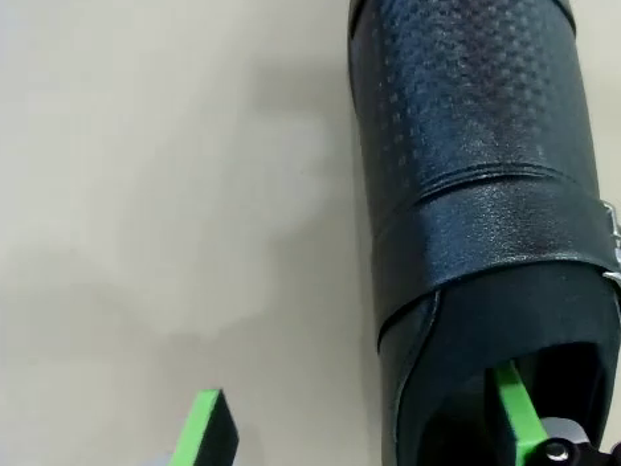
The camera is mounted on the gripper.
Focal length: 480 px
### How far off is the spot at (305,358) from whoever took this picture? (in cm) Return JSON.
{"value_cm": 19.9}

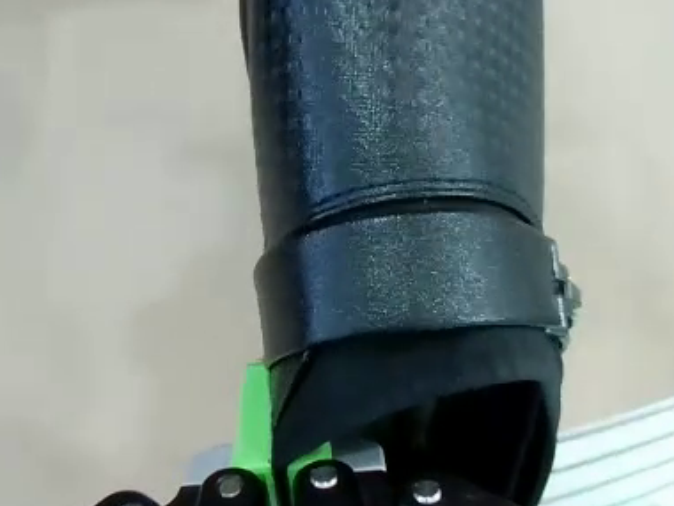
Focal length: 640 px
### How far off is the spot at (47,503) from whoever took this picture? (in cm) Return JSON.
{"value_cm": 34.0}

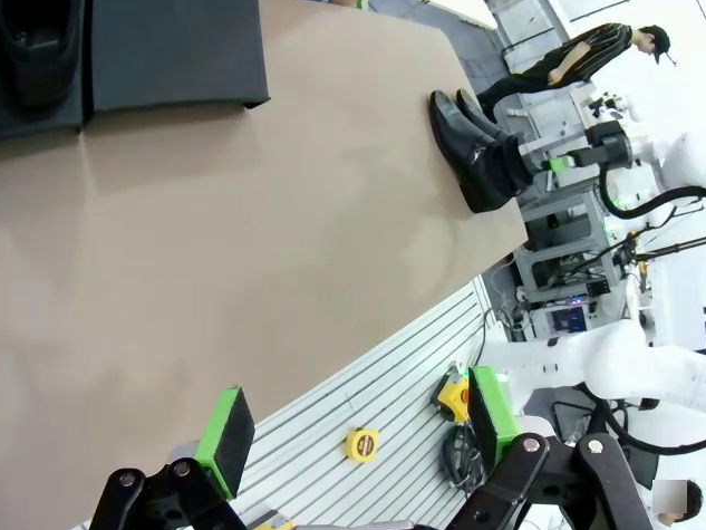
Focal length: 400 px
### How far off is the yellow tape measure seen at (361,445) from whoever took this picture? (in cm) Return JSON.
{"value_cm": 67.3}

